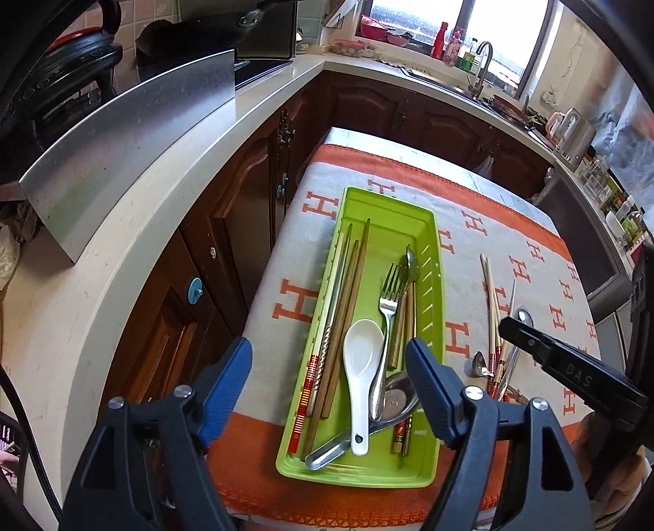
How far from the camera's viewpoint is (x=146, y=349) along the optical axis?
0.703ft

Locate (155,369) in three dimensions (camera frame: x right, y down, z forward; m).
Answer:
(-0.197, 0.107, 0.228)

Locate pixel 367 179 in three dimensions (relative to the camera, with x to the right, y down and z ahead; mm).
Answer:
(67, -158, 380)

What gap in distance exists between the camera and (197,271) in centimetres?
30.8

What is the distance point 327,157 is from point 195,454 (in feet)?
1.428

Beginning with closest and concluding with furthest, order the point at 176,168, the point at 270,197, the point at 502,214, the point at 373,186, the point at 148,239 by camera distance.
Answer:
the point at 148,239 < the point at 176,168 < the point at 373,186 < the point at 502,214 < the point at 270,197

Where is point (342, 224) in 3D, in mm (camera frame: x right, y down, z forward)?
(22, -66, 310)

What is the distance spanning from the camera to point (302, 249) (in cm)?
28.4

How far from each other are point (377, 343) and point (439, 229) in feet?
0.709

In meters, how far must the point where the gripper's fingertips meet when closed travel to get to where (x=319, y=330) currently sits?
0.100

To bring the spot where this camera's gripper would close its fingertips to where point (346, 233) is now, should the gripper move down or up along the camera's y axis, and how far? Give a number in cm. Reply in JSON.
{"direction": "up", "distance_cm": 8.8}

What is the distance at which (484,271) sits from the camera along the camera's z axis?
315 mm

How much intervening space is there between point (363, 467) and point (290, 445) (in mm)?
66

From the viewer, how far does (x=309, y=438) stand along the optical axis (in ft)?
0.572

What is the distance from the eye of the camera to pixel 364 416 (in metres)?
0.172

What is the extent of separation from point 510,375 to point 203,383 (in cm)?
31.8

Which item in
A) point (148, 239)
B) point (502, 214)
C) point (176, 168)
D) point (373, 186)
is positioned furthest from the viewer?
point (502, 214)

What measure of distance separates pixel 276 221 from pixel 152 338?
0.532 m

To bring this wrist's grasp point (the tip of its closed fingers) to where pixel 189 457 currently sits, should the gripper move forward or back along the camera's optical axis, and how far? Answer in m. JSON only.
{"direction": "back", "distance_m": 0.086}

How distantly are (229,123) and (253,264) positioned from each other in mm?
370

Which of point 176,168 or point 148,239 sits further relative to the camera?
point 176,168

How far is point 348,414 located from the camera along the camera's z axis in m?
0.195

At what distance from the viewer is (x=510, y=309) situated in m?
0.285

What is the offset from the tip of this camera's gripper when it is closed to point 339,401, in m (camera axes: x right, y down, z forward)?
(0.013, 0.074, 0.069)

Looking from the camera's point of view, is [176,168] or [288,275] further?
[288,275]

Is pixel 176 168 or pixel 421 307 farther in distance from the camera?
pixel 421 307

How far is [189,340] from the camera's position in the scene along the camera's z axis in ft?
1.029
